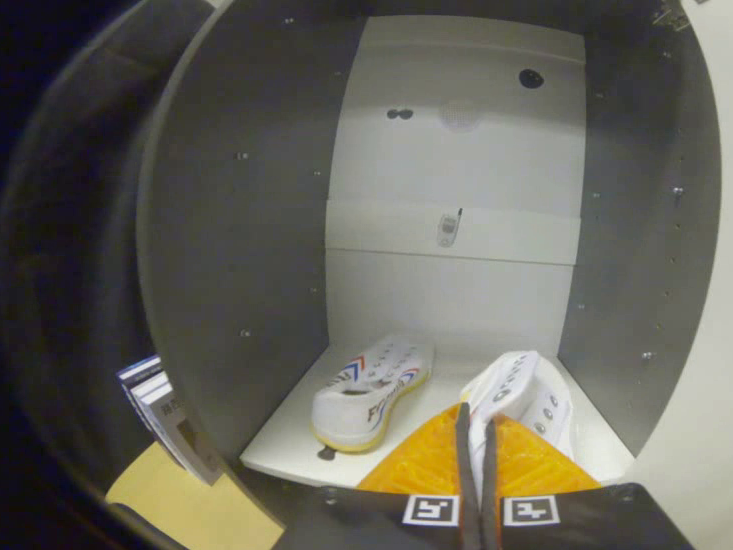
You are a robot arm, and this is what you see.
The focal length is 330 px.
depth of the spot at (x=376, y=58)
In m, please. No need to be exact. I'd say 0.38 m.
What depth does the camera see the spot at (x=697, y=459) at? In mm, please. About 88 mm.
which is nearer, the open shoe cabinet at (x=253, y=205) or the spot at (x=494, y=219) It looks like the open shoe cabinet at (x=253, y=205) is nearer.
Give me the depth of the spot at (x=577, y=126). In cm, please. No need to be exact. The camera is 33 cm from the spot at (x=577, y=126).
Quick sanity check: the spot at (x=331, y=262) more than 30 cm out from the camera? yes
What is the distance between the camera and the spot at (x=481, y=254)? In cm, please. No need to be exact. Approximately 39 cm.
